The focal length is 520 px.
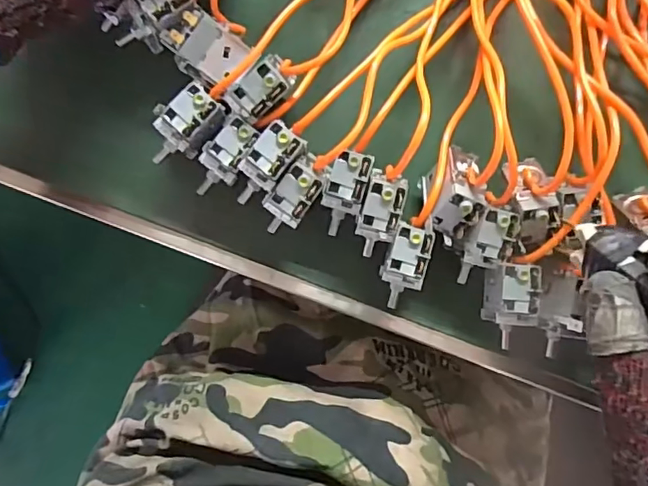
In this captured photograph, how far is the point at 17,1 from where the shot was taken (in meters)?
0.285

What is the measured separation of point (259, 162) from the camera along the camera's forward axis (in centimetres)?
31.6

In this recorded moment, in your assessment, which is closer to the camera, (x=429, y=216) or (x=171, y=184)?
(x=429, y=216)

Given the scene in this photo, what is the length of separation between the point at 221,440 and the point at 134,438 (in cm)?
8.3

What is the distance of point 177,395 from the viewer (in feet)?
1.395

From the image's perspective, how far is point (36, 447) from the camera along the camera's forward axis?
3.730 ft

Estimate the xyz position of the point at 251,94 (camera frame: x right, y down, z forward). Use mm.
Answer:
(-45, -92, 324)

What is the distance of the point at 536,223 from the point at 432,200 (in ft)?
0.217

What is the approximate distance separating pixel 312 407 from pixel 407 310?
0.364ft

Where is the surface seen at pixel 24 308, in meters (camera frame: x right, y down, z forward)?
(-0.650, 0.143, 1.143)

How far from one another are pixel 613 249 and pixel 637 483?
0.116 meters

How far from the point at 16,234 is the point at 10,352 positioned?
0.248 meters

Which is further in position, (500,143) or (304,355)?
(304,355)

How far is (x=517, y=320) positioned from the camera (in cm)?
32.3

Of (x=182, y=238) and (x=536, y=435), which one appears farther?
(x=536, y=435)

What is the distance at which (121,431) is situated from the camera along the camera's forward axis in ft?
1.421

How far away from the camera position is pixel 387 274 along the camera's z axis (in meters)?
0.328

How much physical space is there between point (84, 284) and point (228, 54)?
0.985 metres

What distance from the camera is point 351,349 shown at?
1.423 feet

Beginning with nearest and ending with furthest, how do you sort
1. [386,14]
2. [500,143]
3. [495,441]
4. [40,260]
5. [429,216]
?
[500,143]
[429,216]
[386,14]
[495,441]
[40,260]

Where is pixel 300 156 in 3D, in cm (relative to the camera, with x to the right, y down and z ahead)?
(-1.4, -5.3, 32.4)

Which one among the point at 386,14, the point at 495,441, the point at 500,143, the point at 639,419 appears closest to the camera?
the point at 639,419

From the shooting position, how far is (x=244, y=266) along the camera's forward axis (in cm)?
37.3
